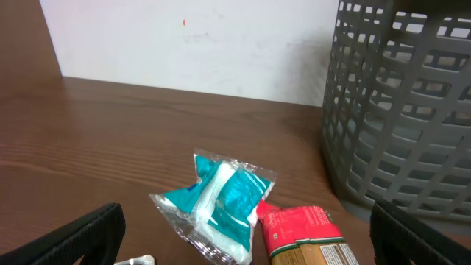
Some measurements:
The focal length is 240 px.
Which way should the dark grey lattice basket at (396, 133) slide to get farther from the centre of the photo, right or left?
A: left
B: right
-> B
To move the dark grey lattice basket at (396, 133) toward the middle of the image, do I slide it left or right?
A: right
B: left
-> B
